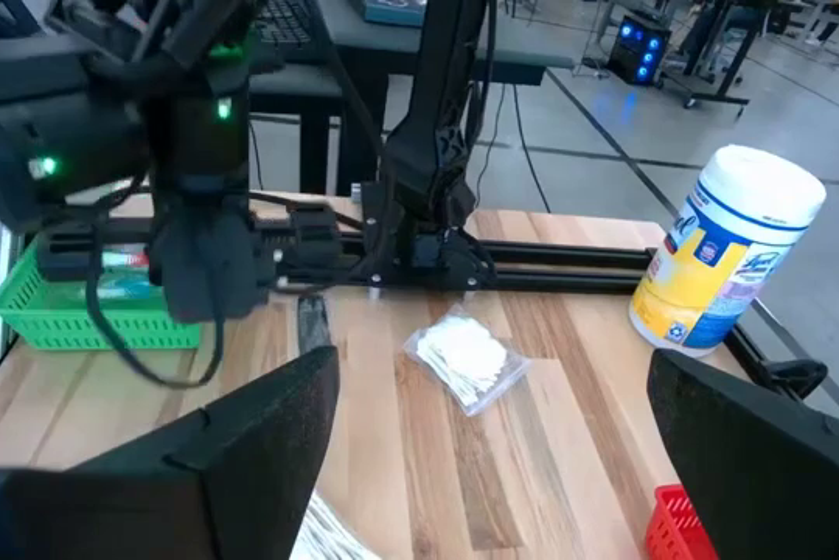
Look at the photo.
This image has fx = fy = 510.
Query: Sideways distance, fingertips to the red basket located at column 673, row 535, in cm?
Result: right by 14.7
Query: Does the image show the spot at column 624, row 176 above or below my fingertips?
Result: Above
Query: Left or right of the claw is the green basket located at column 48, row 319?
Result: left
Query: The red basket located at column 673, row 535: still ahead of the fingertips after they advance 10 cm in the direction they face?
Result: Yes
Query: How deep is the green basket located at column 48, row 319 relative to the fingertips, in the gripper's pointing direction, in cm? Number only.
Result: 25.9
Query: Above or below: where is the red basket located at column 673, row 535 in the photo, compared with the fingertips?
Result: Below
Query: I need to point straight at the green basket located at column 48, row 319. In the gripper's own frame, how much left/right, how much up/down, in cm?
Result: left by 32.3, down by 10.9
